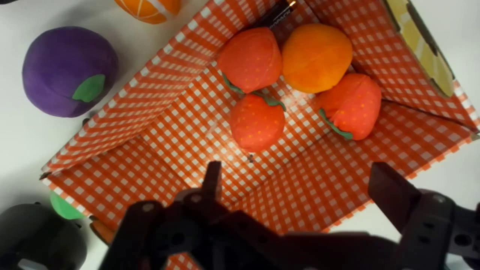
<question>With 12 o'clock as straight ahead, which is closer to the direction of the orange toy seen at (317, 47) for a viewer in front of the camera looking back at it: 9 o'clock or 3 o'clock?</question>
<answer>9 o'clock</answer>
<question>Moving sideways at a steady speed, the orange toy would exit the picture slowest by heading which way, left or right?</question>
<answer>left</answer>
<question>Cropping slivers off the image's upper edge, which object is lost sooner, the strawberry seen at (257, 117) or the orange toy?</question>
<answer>the orange toy</answer>
